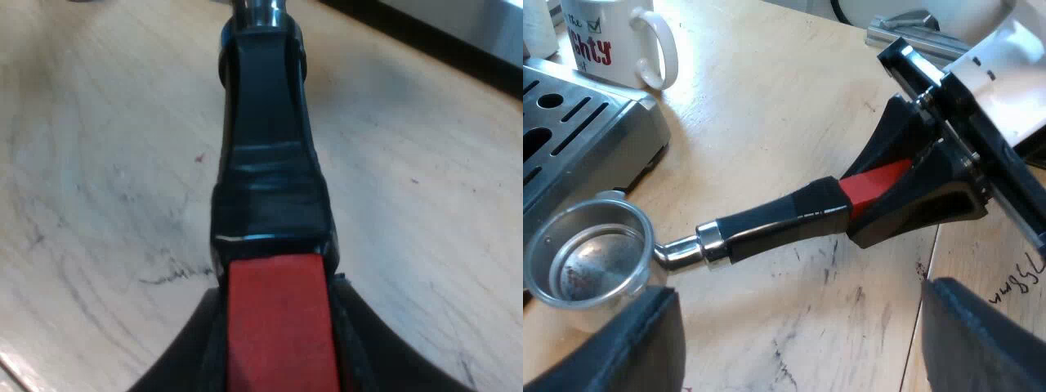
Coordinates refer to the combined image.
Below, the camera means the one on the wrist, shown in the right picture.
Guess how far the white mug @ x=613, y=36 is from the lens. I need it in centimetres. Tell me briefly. The depth of the white mug @ x=613, y=36 is 44.7 centimetres.
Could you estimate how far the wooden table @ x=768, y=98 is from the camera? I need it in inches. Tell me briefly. The wooden table @ x=768, y=98 lies at roughly 20.2 inches from the camera.
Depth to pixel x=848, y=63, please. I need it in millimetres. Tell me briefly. Pixel x=848, y=63 is at a depth of 567 millimetres.
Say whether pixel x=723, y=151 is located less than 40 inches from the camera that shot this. Yes.
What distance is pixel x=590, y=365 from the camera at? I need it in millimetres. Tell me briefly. Seen from the camera, pixel x=590, y=365 lies at a depth of 82 millimetres.
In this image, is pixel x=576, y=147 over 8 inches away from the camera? Yes.
